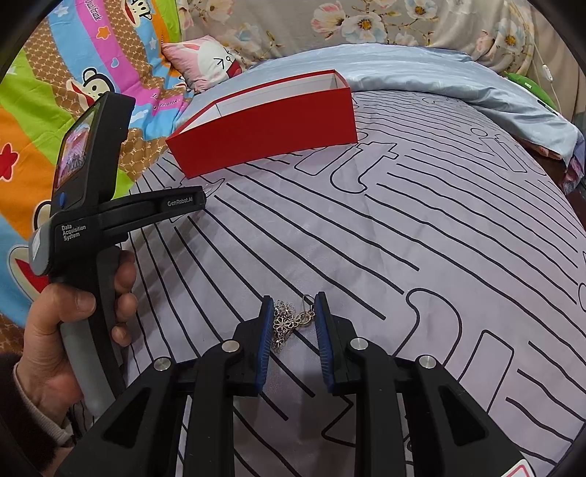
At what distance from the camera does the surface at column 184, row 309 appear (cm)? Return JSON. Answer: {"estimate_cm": 14.6}
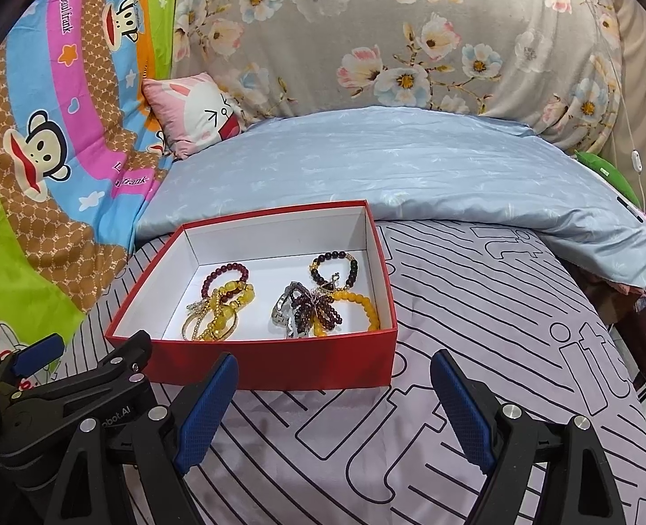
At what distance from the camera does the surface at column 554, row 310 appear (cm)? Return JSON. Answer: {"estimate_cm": 20.8}
